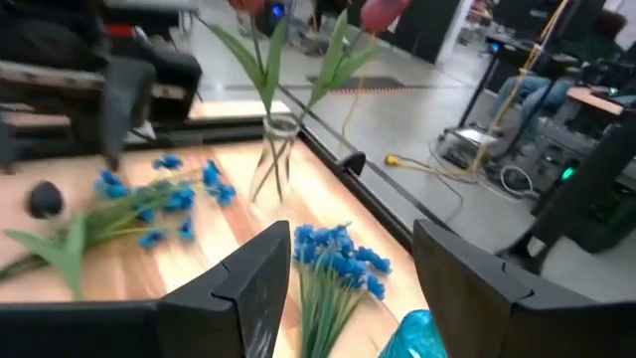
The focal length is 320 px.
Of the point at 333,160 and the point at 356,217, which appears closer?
the point at 356,217

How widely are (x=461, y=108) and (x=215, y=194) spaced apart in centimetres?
438.5

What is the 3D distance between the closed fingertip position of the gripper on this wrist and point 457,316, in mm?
41

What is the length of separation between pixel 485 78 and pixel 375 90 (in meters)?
1.389

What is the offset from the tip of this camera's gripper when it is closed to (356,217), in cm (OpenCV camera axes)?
(4.4, 4.3, 41.6)

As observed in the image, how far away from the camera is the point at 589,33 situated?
8.136 feet

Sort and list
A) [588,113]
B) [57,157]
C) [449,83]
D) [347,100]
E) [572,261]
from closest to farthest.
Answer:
[57,157] < [572,261] < [588,113] < [347,100] < [449,83]

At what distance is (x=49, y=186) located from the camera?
36.6 cm

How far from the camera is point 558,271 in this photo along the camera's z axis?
1.952m

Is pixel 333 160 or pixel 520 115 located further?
pixel 520 115

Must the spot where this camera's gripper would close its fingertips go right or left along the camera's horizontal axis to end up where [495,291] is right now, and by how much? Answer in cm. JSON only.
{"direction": "right", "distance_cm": 2.3}

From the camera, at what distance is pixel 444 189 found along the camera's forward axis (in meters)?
2.504

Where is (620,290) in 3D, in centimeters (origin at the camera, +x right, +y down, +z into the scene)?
(180.5, 67.7, 193.5)

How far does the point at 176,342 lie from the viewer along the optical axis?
1.55 inches

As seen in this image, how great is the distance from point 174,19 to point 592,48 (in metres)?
3.197

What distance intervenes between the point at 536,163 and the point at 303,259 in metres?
3.057

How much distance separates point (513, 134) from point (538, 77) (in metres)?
0.620

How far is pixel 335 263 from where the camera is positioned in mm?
396

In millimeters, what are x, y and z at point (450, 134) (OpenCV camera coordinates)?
(1316, -457, 3302)

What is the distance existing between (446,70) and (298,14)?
110.98 inches

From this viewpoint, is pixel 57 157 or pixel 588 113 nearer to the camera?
pixel 57 157

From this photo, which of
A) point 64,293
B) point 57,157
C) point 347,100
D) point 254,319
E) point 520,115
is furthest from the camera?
point 347,100

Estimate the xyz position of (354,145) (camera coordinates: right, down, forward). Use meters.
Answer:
(0.270, -0.287, 2.755)

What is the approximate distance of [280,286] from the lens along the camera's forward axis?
3.51 inches

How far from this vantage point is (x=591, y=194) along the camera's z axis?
60.49 inches

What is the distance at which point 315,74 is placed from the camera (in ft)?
13.637

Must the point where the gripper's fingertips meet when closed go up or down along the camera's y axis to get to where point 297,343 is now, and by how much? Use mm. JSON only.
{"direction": "down", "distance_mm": 152}
